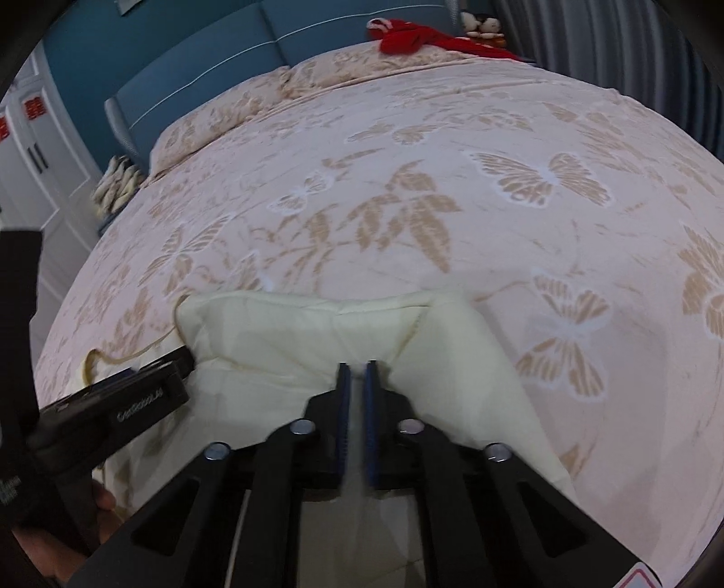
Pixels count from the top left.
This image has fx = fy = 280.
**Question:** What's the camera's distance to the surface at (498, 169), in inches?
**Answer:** 7.9 inches.

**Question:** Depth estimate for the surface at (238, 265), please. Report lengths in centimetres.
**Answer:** 21.3 centimetres.

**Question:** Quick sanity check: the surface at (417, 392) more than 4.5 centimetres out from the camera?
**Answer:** Yes.

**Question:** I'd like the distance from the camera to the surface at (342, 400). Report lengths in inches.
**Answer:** 3.8 inches.

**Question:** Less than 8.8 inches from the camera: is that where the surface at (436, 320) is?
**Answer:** Yes.

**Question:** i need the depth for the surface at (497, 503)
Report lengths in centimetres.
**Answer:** 4.8 centimetres.

